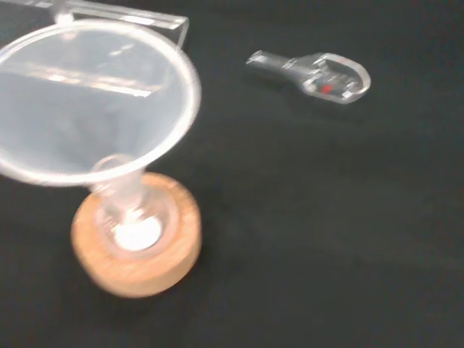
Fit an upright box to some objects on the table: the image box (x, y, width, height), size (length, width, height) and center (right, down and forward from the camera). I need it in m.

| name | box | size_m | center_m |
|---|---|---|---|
| round wooden base | [71, 173, 130, 124] | [0.080, 0.070, 0.031] | [-0.061, 0.044, 0.297] |
| clear plastic scoop | [246, 51, 124, 53] | [0.108, 0.035, 0.023] | [0.068, -0.091, 0.396] |

